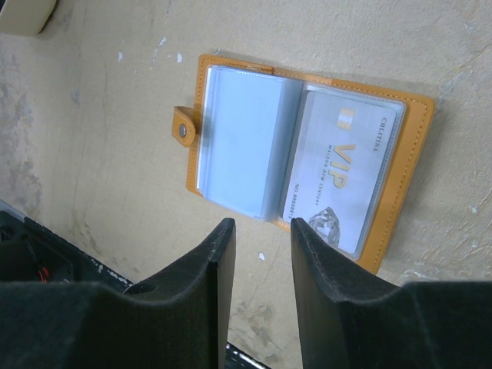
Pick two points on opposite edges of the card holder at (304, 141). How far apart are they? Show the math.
Actual size ≈ 9.7 cm
Edges: (266, 220), (316, 76)
Size in the image = √((316 - 266)² + (220 - 76)²) = 152 px
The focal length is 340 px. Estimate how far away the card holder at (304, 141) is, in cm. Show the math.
Depth = focal length · actual size / size in the image = 340 · 9.7 / 152 = 21.7 cm
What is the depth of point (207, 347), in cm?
7.5
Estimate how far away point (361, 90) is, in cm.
18.3
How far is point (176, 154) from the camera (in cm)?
27.8
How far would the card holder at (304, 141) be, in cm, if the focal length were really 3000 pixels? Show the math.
Depth = focal length · actual size / size in the image = 3000 · 9.7 / 152 = 191.4 cm
